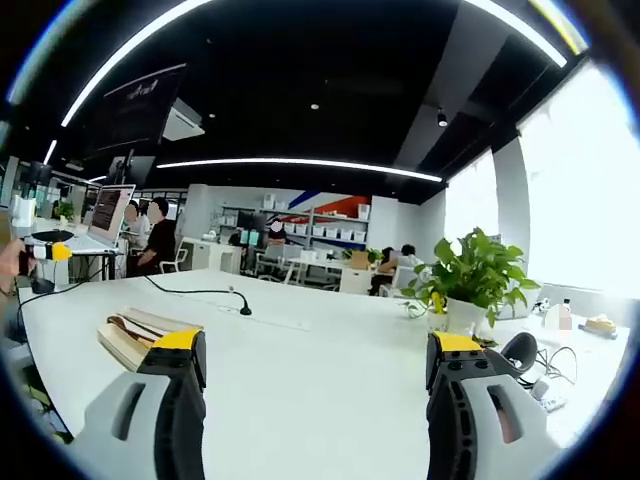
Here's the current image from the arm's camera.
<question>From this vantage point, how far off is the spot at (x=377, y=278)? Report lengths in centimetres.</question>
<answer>Roughly 298.5 cm from the viewpoint.</answer>
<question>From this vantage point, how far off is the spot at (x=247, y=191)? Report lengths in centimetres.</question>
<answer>Roughly 542.4 cm from the viewpoint.</answer>
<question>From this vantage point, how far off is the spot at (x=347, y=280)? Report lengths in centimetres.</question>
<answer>Roughly 284.5 cm from the viewpoint.</answer>
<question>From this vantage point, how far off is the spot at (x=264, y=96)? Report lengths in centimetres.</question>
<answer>Roughly 238.7 cm from the viewpoint.</answer>
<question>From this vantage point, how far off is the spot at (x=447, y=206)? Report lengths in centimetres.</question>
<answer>Roughly 350.3 cm from the viewpoint.</answer>
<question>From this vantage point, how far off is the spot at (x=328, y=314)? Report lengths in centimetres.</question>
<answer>Roughly 72.4 cm from the viewpoint.</answer>
